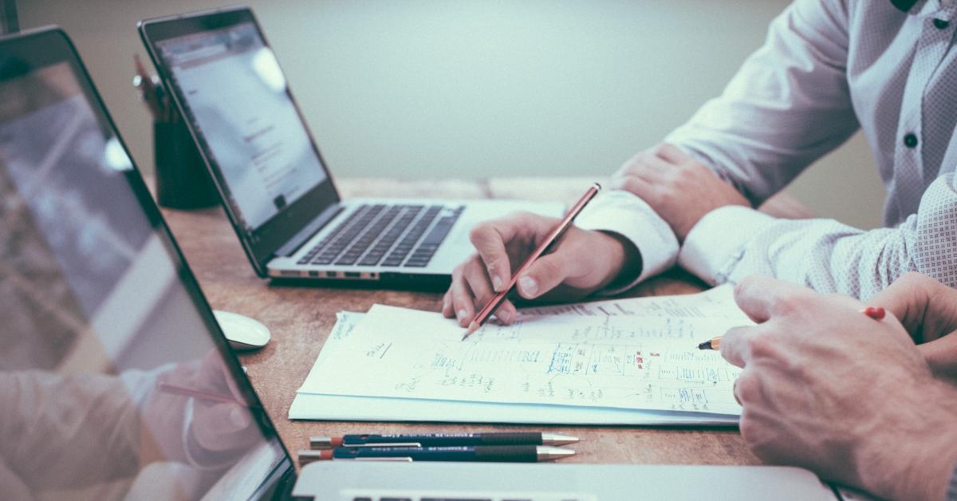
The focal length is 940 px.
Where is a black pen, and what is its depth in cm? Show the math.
Position in the image: (440, 453)
Edges: (298, 455), (574, 451)
Size in pixels = sqrt((574 - 298)^2 + (455 - 451)^2) = 276 px
Actual size ≈ 13.5 cm
Distance from the camera = focal length * actual size / size in pixels = 940 * 13.5 / 276 = 46.0 cm
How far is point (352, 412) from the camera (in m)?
0.50
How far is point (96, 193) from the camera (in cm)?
40.3
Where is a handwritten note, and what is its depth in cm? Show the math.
Position in the image: (534, 361)
Edges: (324, 357), (737, 368)
Size in pixels = sqrt((737 - 324)^2 + (368 - 357)^2) = 413 px
Actual size ≈ 23.8 cm
Distance from the camera = focal length * actual size / size in pixels = 940 * 23.8 / 413 = 54.2 cm
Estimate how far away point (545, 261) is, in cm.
61.1
